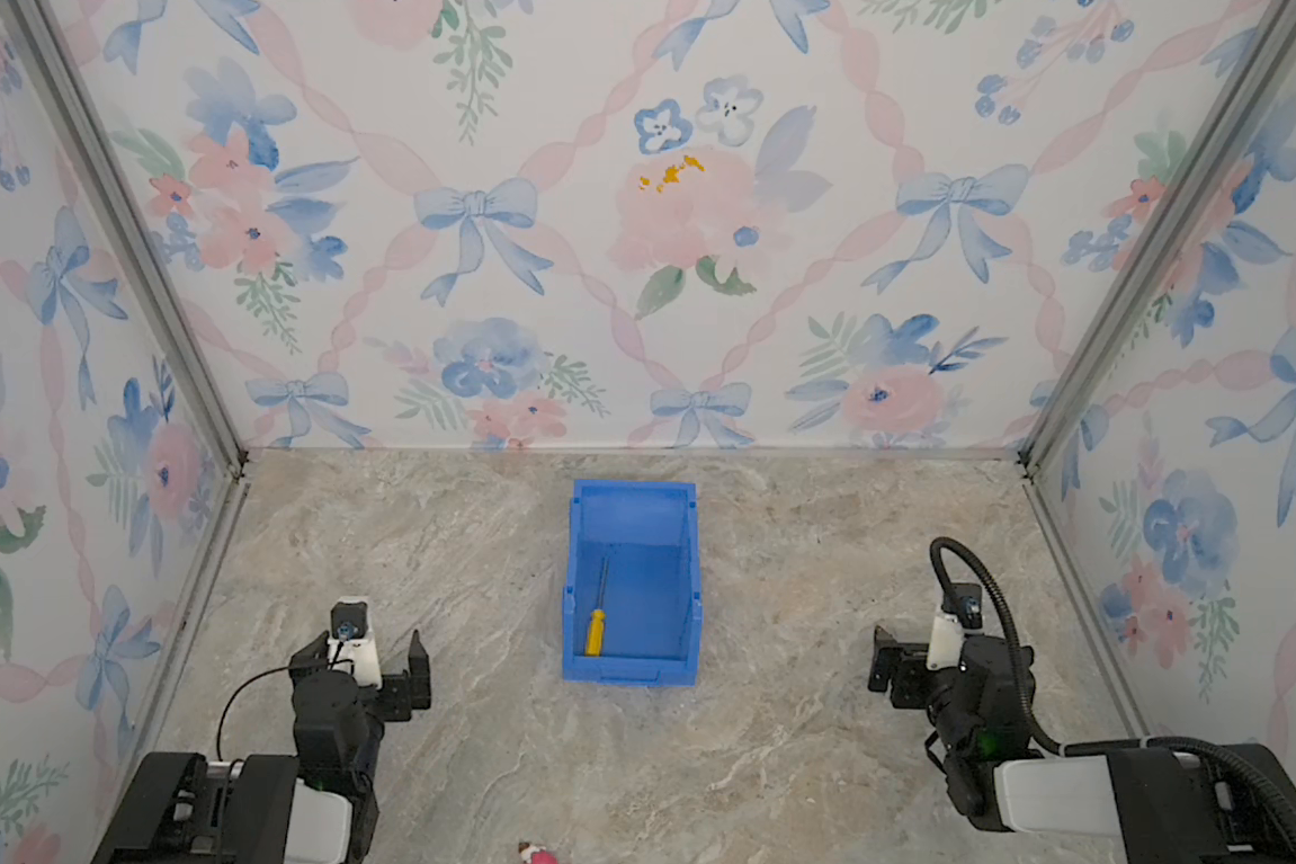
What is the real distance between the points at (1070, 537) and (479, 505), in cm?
83.1
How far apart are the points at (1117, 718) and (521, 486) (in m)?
0.80
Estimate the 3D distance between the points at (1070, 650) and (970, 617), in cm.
31.7
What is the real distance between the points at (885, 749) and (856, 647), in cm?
13.5
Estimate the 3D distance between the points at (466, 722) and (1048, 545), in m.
0.80
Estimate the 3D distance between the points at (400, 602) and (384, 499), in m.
0.18
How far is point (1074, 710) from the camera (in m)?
0.97
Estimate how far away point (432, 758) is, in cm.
93.7
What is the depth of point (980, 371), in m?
1.15
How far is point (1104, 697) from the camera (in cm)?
99.2
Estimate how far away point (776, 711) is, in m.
0.97
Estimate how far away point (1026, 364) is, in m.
1.14
